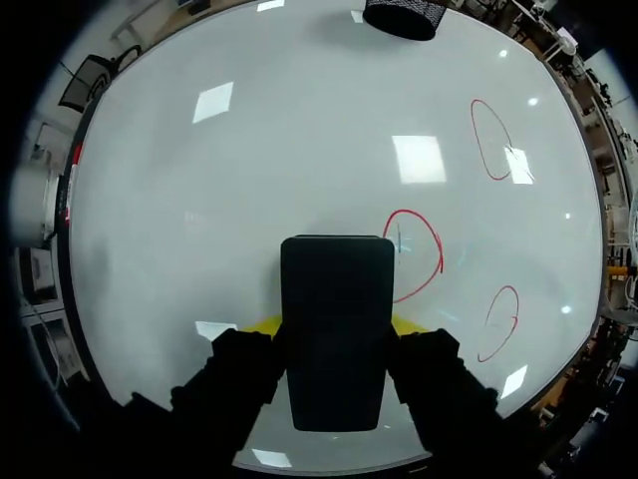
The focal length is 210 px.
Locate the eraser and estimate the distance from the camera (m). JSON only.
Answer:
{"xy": [336, 319], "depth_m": 0.083}

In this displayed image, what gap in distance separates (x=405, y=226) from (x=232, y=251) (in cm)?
10.4

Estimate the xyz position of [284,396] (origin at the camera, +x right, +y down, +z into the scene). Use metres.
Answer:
(-0.033, 0.109, 0.114)

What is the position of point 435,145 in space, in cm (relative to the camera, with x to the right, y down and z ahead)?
(7.0, -6.4, 12.0)

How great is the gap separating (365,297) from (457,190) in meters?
0.096

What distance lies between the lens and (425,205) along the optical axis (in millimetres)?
118

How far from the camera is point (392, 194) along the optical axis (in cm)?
11.8

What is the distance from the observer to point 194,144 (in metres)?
0.118

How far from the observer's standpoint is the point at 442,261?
117 mm

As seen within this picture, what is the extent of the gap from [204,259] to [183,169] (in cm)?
6.8

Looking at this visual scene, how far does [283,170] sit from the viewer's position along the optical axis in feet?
0.387

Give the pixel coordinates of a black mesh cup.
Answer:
(404,15)

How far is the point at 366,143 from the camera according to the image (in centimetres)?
11.9

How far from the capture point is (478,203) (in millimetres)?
119

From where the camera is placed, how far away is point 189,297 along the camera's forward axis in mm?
115

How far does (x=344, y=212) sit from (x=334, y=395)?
0.324ft
